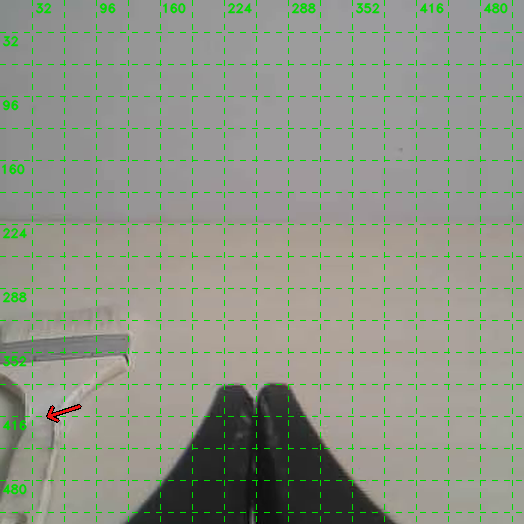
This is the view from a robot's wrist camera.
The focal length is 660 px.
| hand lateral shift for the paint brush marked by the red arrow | Left by 12.8cm |
